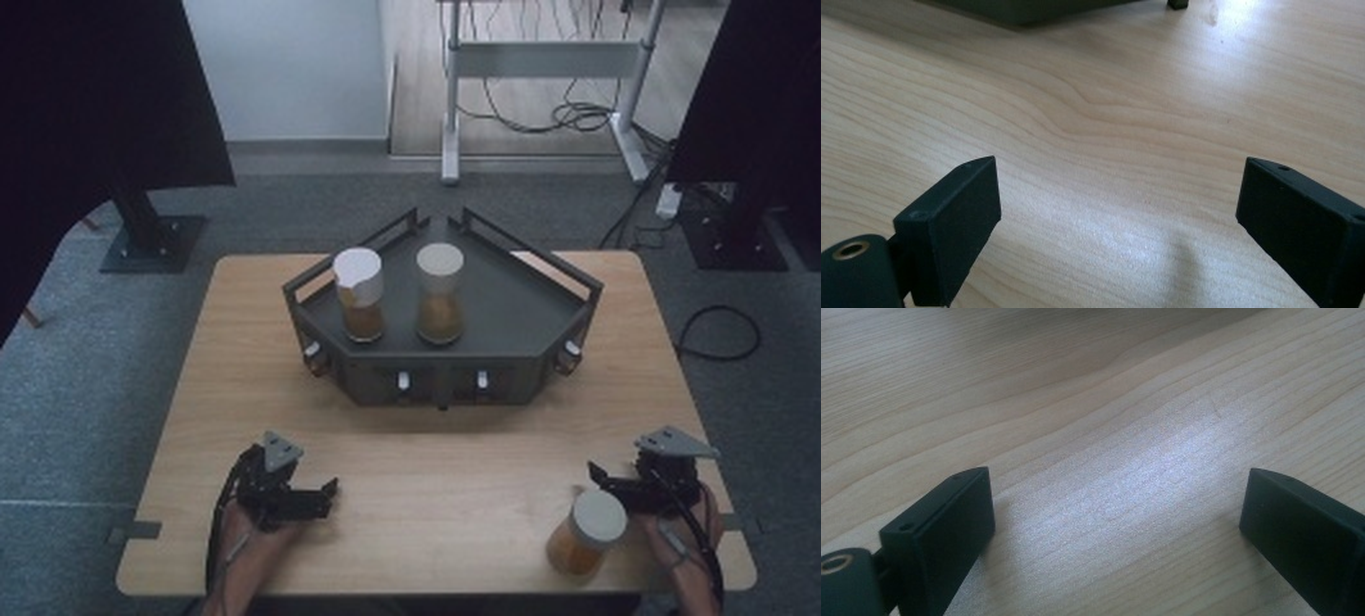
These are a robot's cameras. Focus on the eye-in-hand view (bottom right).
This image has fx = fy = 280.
- How far does the camera sit from the table at <1097, 405>?
a: 15.2 centimeters
b: 9.5 centimeters
- a
- At what distance from the camera does point <892, 443> appear?
a: 8.3 centimeters
b: 14.1 centimeters
- b
- Can you tell how far point <1000, 431> is from the camera?
a: 14.4 centimeters
b: 59.8 centimeters
c: 23.1 centimeters
d: 37.2 centimeters
- a
- Quick check: how far is point <1090, 496> from point <916, 472>?
a: 3.9 centimeters
b: 8.4 centimeters
- b
- Give me the range from the camera to point <1260, 518>.
a: 5.3 centimeters
b: 8.8 centimeters
- b
- I wonder if point <1090, 496> is further away from the camera than point <939, 349>.
a: Yes
b: No
- b
- Say the depth of point <916, 472>.
a: 20.7 centimeters
b: 13.2 centimeters
- b
- how far point <1000, 431> from the table at <1097, 405>
a: 8.3 centimeters
b: 2.2 centimeters
c: 3.4 centimeters
d: 5.3 centimeters
- d
